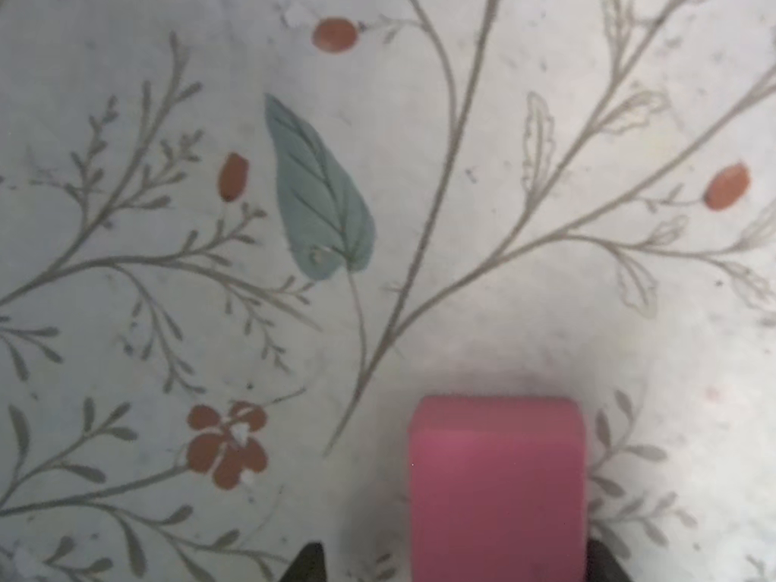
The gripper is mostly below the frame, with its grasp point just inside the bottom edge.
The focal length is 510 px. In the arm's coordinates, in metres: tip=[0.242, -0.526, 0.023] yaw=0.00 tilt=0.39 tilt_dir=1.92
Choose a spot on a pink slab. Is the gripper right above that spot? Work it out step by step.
Pink slab: at (496, 558)
Where the gripper would land: (445, 577)
Gap right in the picture ≈ 0.009 m
Gap up in the picture ≈ 0.009 m
Picture right, in the arm's axes = (cos(yaw), sin(yaw)) = (cos(0.00), sin(0.00)) = (1.000, 0.000)
Picture up, in the arm's axes = (-sin(yaw), cos(yaw)) = (0.000, 1.000)
Move = gap right × picture right + gap up × picture up = 0.009 × (1.000, 0.000) + 0.009 × (0.000, 1.000) = (0.009, 0.009) m
Goal = tip + move = (0.242, -0.526) + (0.009, 0.009) = (0.251, -0.517) m
Distance to move = √(0.009² + 0.009²) = 0.013 m
Lined up (within 0.02 m)? 0.013 < 0.02, so yes
